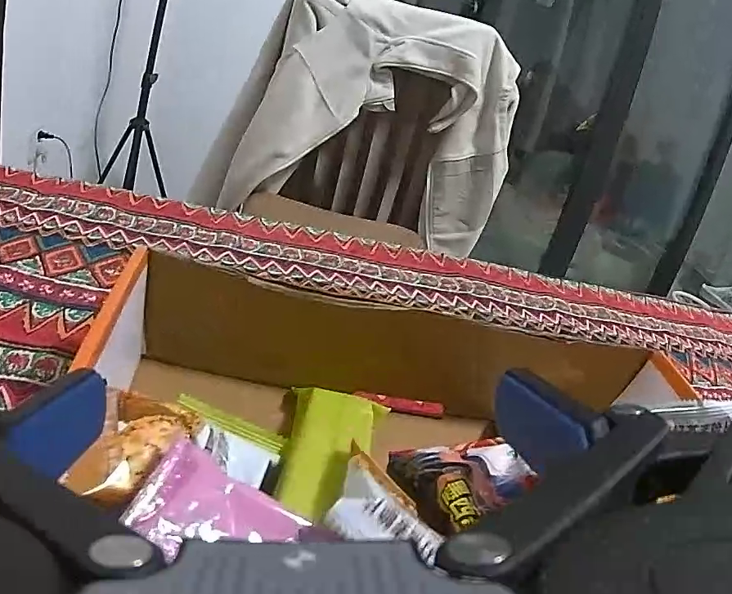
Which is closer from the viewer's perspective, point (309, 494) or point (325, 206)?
point (309, 494)

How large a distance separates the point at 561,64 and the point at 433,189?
4.117 ft

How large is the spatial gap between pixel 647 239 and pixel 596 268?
260mm

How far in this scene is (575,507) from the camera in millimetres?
73

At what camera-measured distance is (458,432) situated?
1.188ft

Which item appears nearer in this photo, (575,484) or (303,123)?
(575,484)

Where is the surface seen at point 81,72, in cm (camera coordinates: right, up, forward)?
(-71.1, 55.6, 134.2)

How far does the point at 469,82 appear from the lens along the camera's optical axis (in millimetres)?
1133

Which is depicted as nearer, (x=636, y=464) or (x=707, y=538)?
(x=707, y=538)

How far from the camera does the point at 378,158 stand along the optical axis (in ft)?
4.012

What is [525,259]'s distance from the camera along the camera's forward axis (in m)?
2.338

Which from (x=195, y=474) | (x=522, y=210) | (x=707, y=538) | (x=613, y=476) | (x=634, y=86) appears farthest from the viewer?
(x=522, y=210)

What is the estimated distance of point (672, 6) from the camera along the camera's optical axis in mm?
1887

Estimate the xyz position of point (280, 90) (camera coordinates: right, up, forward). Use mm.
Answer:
(-158, 386, 1092)

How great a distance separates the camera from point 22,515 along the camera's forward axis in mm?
64

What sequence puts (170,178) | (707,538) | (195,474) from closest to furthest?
(707,538) → (195,474) → (170,178)

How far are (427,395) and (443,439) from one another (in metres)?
0.029

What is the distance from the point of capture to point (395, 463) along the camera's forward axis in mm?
313

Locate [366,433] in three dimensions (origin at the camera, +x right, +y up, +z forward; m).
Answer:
(0.001, -0.068, 0.300)

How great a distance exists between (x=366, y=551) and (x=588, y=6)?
2374mm

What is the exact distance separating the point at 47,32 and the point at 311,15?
574 millimetres

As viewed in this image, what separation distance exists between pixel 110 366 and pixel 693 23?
240.2 centimetres

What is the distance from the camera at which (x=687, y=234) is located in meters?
2.301
